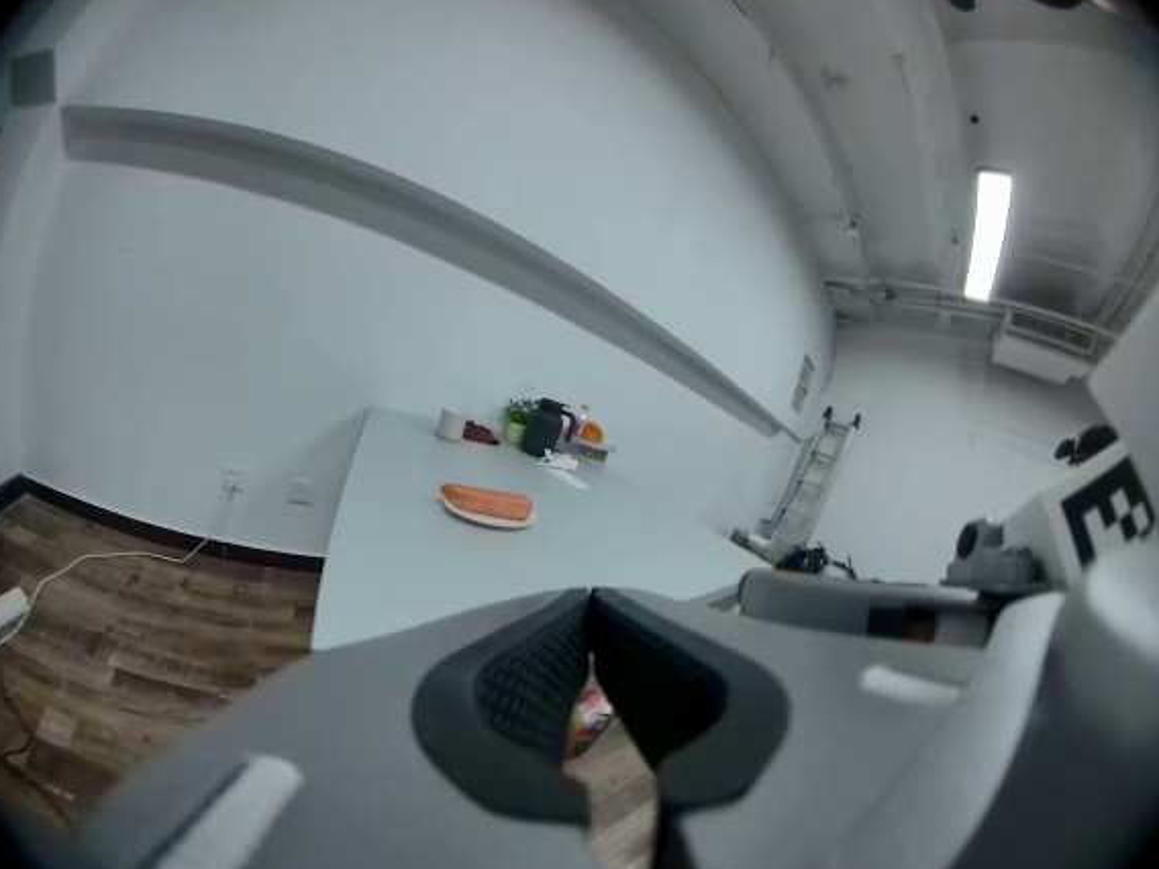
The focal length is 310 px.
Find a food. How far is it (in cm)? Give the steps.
Position in the image: (488, 504)
Opposite edges: (442, 494), (530, 510)
Apparent size = √((530 − 442)² + (510 − 494)²) = 89 px
Actual size ≈ 15.8 cm
Depth = focal length × actual size / apparent size = 310 × 15.8 / 89 = 55.0 cm
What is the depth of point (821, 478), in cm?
271.6
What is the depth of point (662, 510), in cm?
95.0
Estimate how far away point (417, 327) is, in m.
0.95
